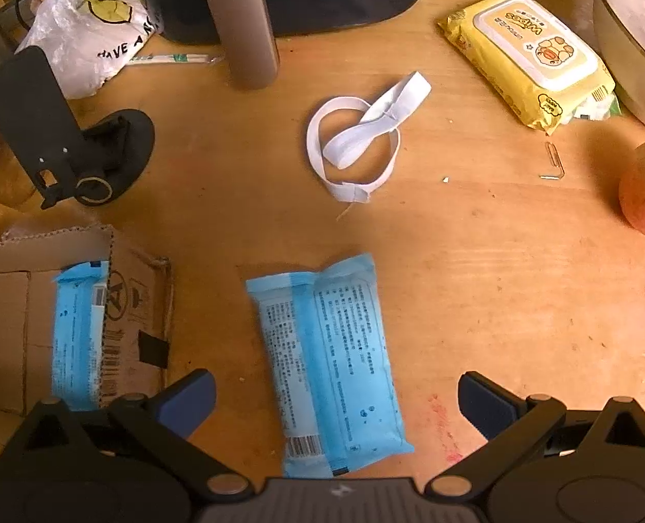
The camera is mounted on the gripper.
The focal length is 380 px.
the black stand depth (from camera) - 7.9 inches
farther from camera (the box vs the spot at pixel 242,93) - the spot at pixel 242,93
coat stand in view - nope
